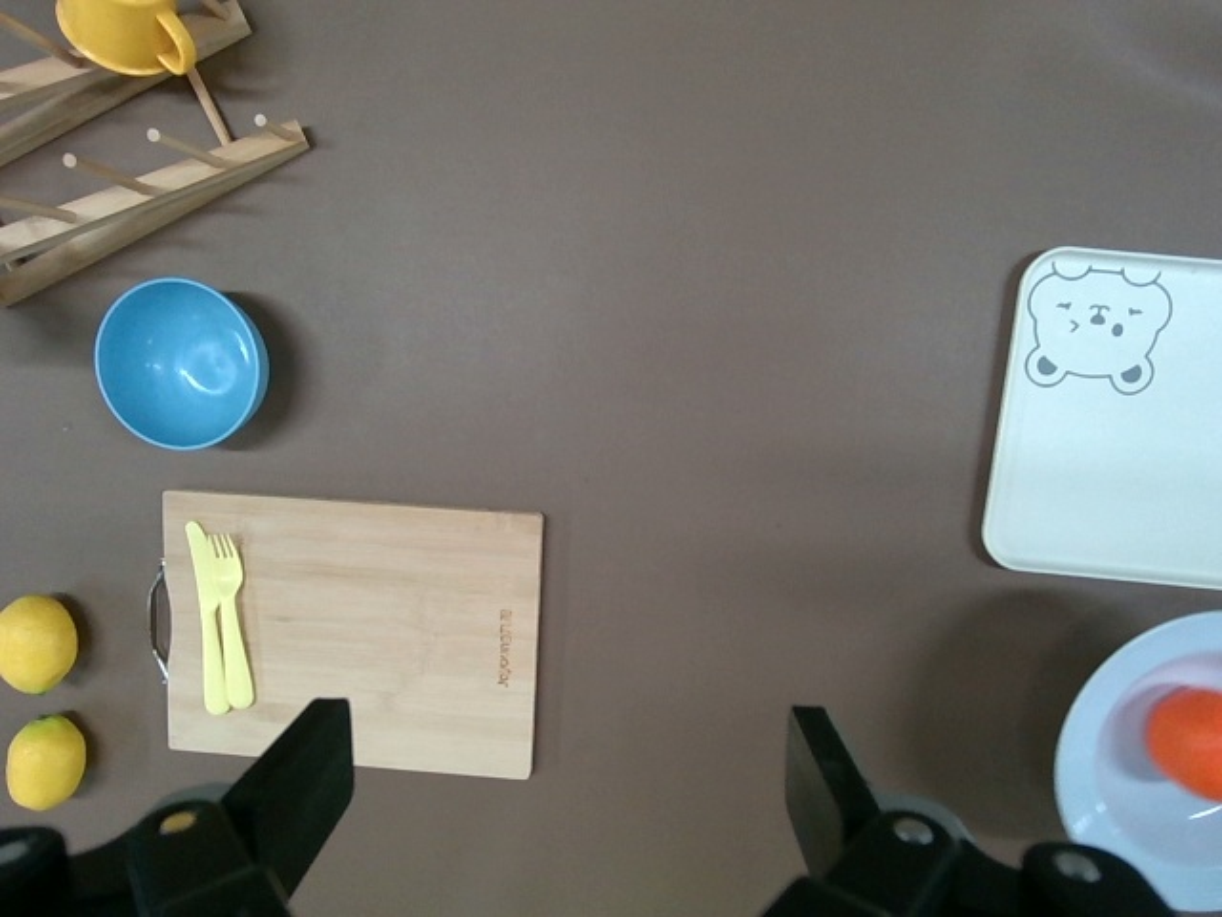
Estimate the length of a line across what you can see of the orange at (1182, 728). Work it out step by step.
True size ≈ 7.7 cm
Edges: (1182, 688), (1182, 786)
Apparent size = 786 − 688 = 98 px
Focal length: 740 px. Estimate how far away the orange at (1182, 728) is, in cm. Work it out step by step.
Distance = focal length × true size / apparent size = 740 × 7.7 / 98 = 58.1 cm
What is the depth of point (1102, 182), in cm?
58.8
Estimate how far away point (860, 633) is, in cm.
63.9
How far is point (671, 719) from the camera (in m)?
0.654
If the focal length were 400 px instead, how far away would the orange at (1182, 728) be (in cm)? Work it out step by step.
Distance = focal length × true size / apparent size = 400 × 7.7 / 98 = 31.4 cm
